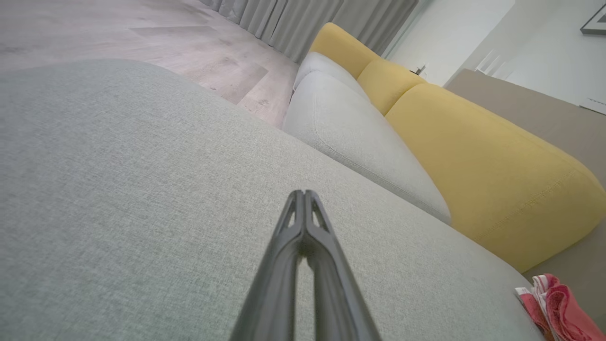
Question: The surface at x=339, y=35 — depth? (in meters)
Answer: Its depth is about 2.40 m.

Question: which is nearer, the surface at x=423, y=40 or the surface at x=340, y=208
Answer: The surface at x=340, y=208.

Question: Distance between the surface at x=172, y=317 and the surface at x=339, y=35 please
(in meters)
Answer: Somewhere around 2.82 m.

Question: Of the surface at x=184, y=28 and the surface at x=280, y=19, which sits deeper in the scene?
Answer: The surface at x=280, y=19, by depth.

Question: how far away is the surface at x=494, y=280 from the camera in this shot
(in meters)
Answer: Depth: 0.38 m.

